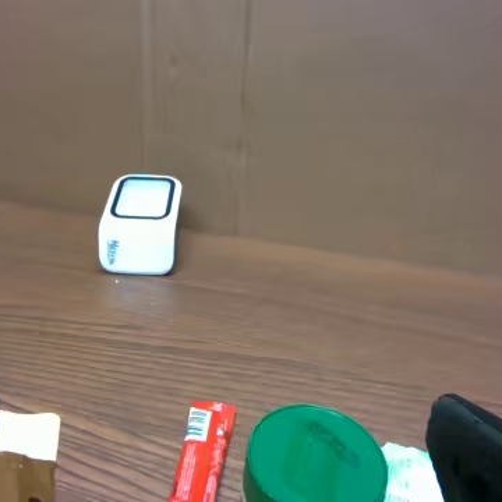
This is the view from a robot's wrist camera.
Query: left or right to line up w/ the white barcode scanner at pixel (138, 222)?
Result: Left.
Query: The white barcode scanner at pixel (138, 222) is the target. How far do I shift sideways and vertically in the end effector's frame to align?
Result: 9.0 cm to the left, 12.0 cm down.
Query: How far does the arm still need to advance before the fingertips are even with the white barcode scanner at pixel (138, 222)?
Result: 42.2 cm.
